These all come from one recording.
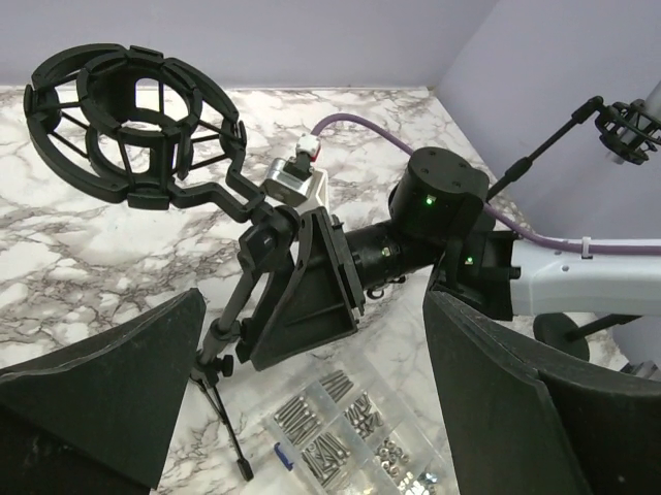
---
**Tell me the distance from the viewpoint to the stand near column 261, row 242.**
Estimated at 19 cm.

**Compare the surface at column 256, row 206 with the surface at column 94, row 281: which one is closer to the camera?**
The surface at column 256, row 206 is in front.

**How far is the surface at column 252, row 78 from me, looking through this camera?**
About 70 cm from the camera.

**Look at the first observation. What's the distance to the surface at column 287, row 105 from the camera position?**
72 cm from the camera.

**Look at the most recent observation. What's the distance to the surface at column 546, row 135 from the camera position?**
Close to 81 cm.

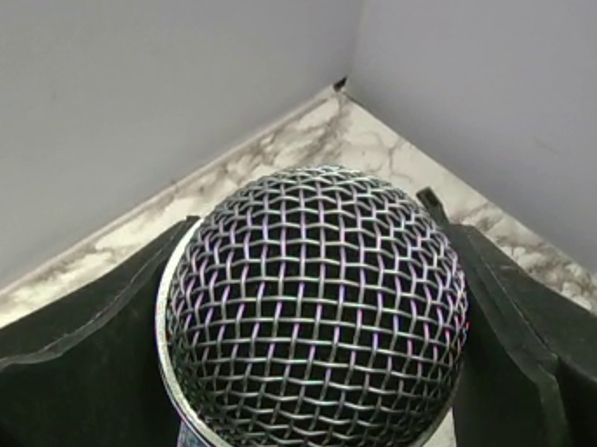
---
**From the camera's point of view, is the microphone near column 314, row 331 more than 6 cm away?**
Yes

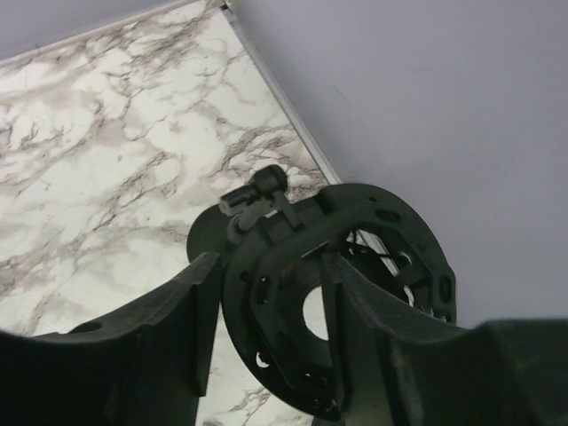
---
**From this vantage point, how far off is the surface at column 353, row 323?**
It's roughly 8 cm from the lens.

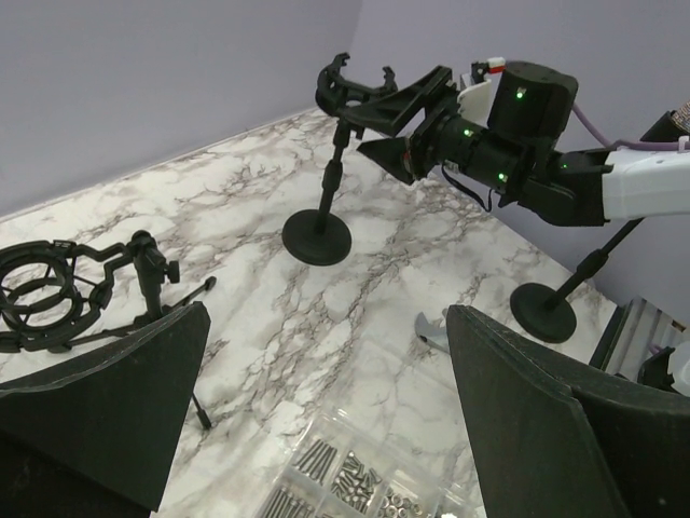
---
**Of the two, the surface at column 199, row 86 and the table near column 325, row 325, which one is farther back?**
That's the surface at column 199, row 86.

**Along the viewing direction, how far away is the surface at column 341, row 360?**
Its depth is about 54 cm.

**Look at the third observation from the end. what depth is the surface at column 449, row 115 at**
Depth: 77 cm.

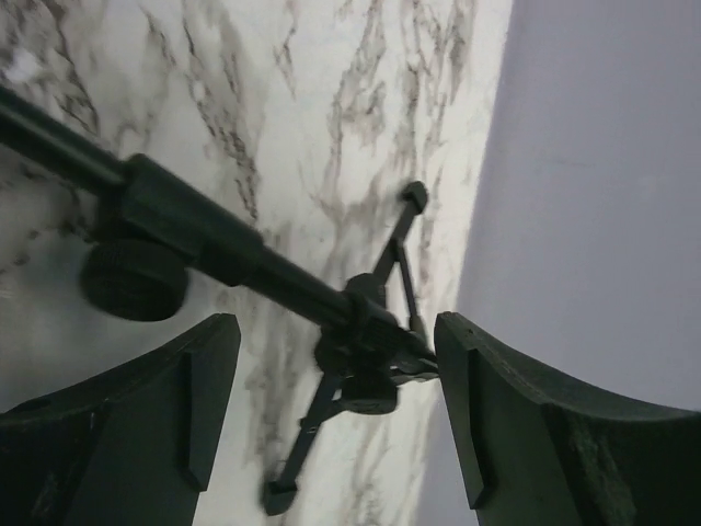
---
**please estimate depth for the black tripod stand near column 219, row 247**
The camera is 11 cm from the black tripod stand near column 219, row 247.

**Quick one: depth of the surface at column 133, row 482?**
Roughly 8 cm.

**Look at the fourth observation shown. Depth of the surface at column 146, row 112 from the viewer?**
Looks like 63 cm.

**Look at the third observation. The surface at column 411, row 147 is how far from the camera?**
Estimated at 37 cm.

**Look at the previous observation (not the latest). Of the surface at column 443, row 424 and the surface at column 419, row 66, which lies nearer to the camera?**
The surface at column 443, row 424 is nearer the lens.

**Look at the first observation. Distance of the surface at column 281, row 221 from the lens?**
Roughly 19 cm.

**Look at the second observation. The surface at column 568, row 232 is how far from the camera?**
Estimated at 72 cm.

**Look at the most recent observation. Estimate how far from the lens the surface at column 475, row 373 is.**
Approximately 10 cm.

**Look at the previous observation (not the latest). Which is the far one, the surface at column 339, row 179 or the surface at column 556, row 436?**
I'd go with the surface at column 339, row 179.

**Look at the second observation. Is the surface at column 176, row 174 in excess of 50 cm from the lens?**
Yes

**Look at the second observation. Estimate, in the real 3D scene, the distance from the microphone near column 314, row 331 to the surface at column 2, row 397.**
Roughly 4 cm in a straight line.

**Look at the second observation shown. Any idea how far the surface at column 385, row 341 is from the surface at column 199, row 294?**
3 cm or so.

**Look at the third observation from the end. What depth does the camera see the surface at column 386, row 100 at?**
That's 36 cm.

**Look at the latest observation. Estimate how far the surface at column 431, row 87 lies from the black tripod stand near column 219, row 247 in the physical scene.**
I get 19 cm.

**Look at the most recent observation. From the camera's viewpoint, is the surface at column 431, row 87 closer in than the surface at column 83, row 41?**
No

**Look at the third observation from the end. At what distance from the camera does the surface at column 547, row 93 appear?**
The depth is 23 cm.

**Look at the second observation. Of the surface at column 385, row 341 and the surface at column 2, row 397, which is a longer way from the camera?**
The surface at column 385, row 341.

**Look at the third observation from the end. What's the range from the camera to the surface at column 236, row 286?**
It's about 15 cm away.

